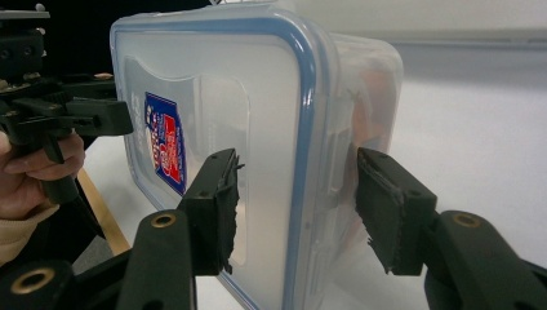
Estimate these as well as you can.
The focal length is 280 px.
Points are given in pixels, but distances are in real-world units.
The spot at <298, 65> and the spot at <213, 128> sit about 74mm from each other.
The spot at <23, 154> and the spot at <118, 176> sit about 164mm from each other.
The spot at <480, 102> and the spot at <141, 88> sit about 236mm from each other.
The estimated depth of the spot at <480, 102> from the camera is 184mm.
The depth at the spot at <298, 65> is 78mm.
